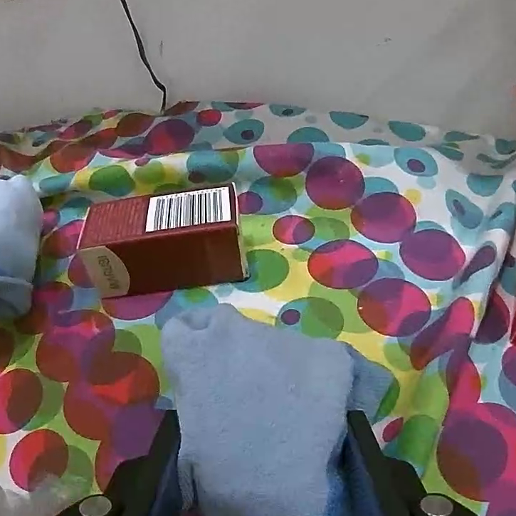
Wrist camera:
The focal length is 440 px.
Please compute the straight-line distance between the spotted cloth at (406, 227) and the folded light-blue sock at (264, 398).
~0.124m

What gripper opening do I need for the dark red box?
~0.038m

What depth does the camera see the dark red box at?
~0.155m

